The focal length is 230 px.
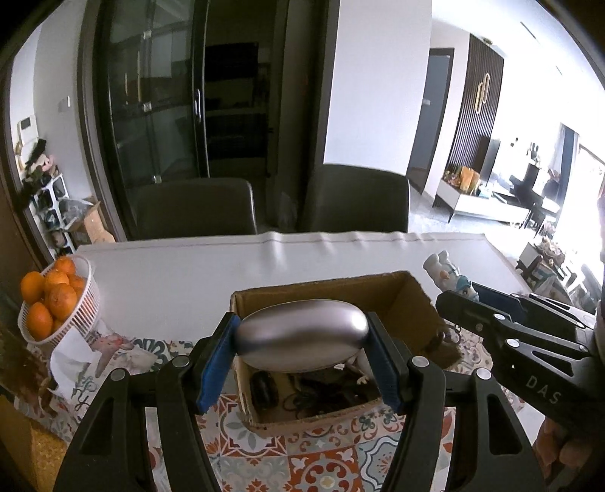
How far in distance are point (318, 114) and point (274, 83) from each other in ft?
1.294

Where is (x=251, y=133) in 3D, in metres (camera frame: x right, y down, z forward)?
(-0.648, -1.657, 2.740)

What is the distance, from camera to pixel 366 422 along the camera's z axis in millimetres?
272

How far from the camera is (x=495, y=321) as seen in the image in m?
0.088

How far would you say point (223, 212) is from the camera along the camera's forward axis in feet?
1.964

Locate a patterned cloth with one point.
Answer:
(88, 383)

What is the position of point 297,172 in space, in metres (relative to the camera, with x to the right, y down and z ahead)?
(-0.020, -0.601, 1.569)

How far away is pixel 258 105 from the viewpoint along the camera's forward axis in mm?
2508

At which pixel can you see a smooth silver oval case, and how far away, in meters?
(303, 335), 0.093 meters

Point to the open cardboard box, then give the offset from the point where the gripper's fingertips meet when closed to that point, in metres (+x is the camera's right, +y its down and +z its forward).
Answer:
(416,299), offset (0.157, 0.022, 0.152)

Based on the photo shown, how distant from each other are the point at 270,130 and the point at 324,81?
51.9 cm

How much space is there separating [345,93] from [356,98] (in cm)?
7.3

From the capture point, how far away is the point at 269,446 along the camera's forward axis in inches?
9.51

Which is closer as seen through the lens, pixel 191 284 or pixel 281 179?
pixel 191 284

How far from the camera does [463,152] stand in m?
2.092

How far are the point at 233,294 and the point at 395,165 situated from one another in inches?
59.65

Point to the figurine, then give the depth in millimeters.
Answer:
(448, 270), 137 millimeters

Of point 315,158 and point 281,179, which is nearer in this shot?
point 315,158

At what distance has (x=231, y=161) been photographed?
294.0 cm

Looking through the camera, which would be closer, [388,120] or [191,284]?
[191,284]

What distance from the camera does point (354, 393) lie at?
0.291 m
